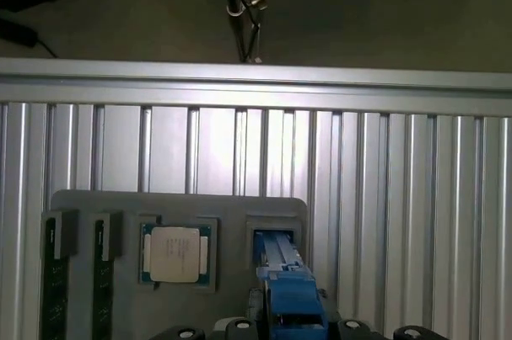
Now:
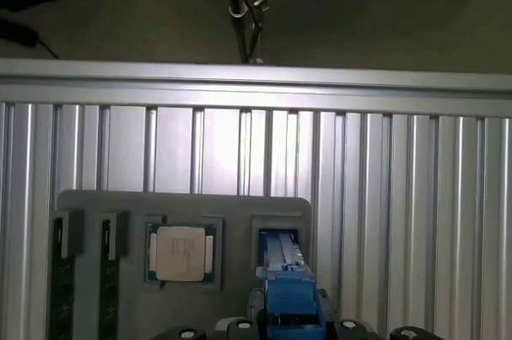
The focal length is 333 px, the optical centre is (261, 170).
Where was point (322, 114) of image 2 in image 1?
[319, 113]
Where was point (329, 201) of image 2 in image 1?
[325, 201]
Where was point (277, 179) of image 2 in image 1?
[272, 179]
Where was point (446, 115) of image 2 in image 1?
[444, 115]
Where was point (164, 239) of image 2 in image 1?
[159, 240]
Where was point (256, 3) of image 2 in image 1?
[253, 2]
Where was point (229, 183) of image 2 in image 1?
[225, 182]
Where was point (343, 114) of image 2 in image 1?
[340, 114]
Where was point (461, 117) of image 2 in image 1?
[459, 116]
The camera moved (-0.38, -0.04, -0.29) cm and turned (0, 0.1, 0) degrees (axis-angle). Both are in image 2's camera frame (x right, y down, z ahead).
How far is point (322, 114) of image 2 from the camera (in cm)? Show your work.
In image 1: (319, 113)
Lens distortion: small
Without the rotation = (319, 113) rotated by (0, -0.1, 0) degrees = (318, 113)
Parallax in x = 318 - 322 = -4 px, too small to triangulate
Depth by eye ≈ 28.1 cm
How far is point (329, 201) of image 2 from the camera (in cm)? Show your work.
In image 1: (325, 201)
Lens distortion: small
Without the rotation = (325, 201) rotated by (0, -0.1, 0) degrees = (324, 201)
Parallax in x = 324 - 329 = -5 px, too small to triangulate
Depth by eye ≈ 27.9 cm
